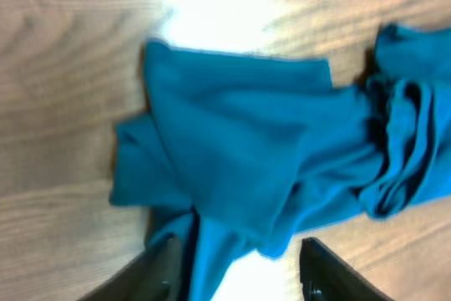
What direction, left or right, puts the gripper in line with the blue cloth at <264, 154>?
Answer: Right, no doubt.
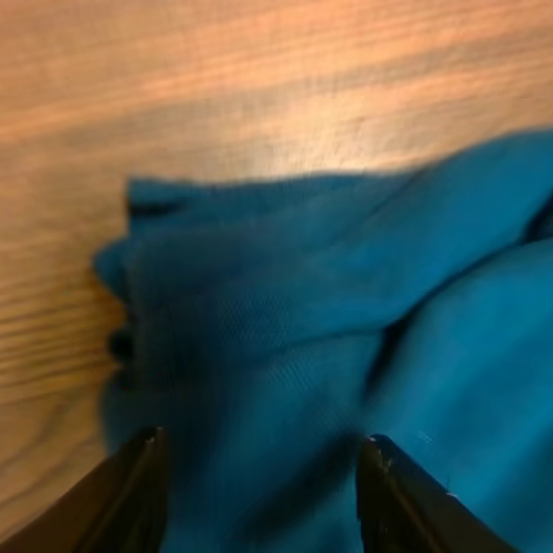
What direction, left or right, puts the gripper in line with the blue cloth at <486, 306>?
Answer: Right, no doubt.
